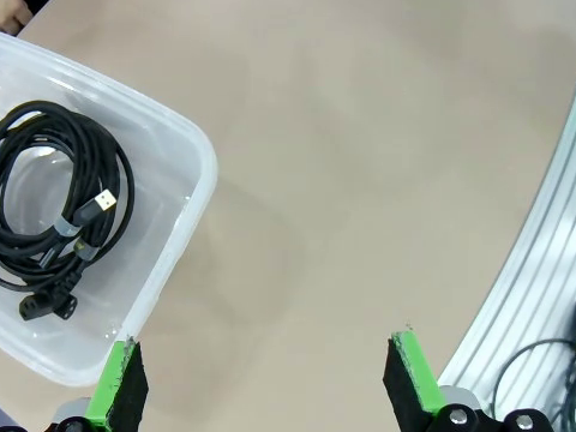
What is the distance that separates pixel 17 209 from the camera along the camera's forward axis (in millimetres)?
375

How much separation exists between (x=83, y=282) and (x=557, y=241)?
0.649 m

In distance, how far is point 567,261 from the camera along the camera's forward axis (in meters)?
0.588

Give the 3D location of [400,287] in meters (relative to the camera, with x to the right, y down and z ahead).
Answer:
(0.108, 0.068, 0.406)

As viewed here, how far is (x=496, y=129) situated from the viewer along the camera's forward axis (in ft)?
1.467

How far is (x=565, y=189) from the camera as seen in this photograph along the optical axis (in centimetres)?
60.8

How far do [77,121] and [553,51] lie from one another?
570 millimetres

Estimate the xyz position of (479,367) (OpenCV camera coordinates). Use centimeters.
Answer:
(27.1, 20.9, 54.7)

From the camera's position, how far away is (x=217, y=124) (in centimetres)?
41.7

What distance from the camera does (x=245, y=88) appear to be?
0.427 meters

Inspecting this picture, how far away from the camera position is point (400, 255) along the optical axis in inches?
16.19

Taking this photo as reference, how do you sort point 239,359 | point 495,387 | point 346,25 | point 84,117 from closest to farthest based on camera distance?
1. point 84,117
2. point 239,359
3. point 346,25
4. point 495,387

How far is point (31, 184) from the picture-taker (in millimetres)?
380

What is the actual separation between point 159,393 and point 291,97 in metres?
0.313

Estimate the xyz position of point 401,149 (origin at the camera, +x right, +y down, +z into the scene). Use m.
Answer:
(0.115, -0.068, 0.431)

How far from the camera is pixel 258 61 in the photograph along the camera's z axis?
43.3 centimetres

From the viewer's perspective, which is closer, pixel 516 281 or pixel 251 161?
pixel 251 161

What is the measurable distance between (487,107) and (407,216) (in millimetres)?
169

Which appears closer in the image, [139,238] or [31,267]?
[31,267]

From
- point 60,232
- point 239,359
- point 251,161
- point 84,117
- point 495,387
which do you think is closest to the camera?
point 60,232

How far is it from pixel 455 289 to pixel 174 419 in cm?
29.9

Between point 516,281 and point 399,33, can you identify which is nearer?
point 399,33

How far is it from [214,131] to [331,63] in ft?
0.473
